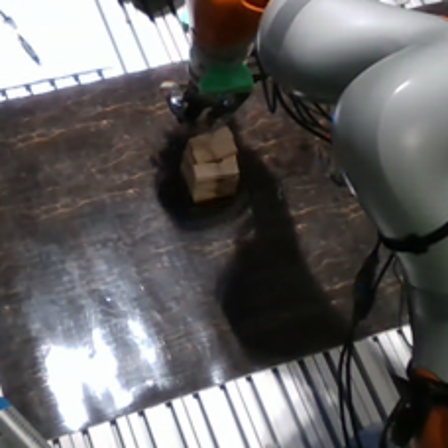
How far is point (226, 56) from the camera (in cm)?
126.4
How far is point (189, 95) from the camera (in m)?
1.428
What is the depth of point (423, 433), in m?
0.969
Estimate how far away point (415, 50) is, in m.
0.909
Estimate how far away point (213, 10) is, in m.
1.153
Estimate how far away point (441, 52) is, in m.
0.875
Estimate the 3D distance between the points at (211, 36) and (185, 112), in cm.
28.1
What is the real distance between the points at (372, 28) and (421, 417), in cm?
42.7
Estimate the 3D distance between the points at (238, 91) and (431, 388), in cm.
66.0
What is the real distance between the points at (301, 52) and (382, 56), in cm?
8.9
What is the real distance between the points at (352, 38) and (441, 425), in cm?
42.9
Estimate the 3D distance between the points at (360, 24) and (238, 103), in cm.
51.2
